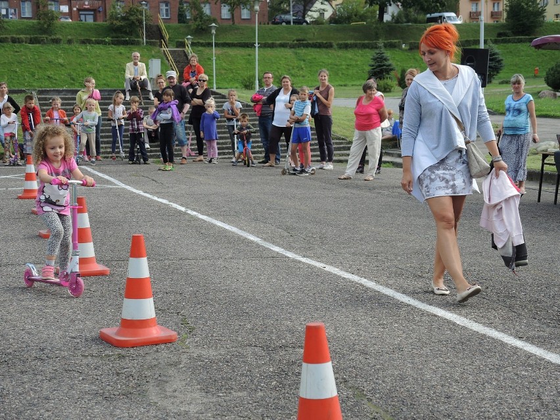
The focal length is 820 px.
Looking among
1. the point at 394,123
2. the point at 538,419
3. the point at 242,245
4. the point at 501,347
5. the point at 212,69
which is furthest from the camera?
the point at 212,69

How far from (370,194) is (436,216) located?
779 centimetres

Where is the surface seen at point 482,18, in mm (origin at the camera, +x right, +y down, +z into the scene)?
(9122, -8663, 36875)

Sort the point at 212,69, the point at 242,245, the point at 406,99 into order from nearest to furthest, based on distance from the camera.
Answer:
1. the point at 406,99
2. the point at 242,245
3. the point at 212,69

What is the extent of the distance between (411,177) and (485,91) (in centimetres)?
4503

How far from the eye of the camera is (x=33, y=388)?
4375 millimetres

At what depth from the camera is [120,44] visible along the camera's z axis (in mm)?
70250

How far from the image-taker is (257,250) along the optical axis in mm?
8570

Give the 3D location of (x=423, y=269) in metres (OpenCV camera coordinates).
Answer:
(1.33, 0.55, 7.59)

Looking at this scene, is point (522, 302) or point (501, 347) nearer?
point (501, 347)

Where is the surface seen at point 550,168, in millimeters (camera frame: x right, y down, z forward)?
(5923, -907, 17891)

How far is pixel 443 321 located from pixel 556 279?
1881 millimetres

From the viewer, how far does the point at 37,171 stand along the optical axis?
698 centimetres

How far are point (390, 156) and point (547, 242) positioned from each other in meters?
13.8

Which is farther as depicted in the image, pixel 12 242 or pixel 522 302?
pixel 12 242

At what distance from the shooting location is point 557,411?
3980mm

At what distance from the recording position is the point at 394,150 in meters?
23.2

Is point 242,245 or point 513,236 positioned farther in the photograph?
point 242,245

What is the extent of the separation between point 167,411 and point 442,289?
308 cm

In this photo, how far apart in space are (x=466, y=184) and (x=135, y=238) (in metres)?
2.56

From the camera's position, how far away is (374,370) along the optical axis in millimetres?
4625

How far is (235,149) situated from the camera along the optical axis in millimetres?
20203

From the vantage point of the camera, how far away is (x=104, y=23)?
3130 inches
